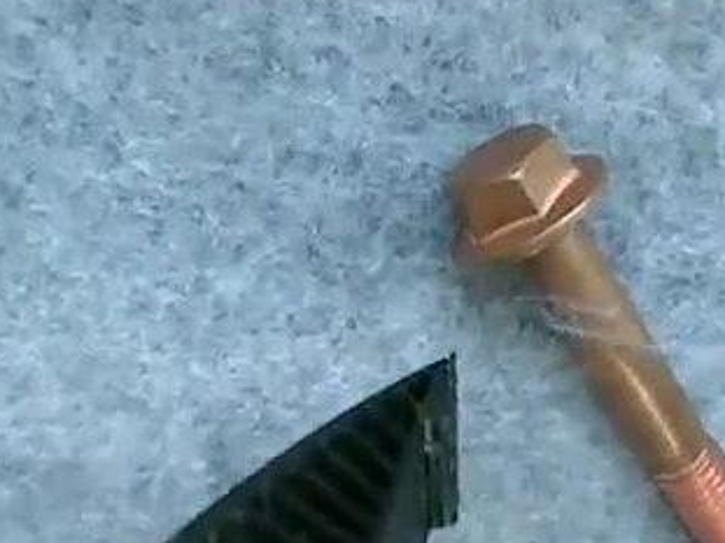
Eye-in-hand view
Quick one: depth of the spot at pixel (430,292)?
about 13.2 cm
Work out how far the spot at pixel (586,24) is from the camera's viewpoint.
about 12.1 cm
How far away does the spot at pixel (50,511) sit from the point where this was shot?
about 14.4 cm
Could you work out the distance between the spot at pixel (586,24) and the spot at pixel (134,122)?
about 5.4 cm
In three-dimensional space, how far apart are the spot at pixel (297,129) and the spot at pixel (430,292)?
about 2.6 cm
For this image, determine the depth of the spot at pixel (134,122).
about 12.7 cm
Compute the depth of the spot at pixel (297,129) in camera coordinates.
about 12.7 cm
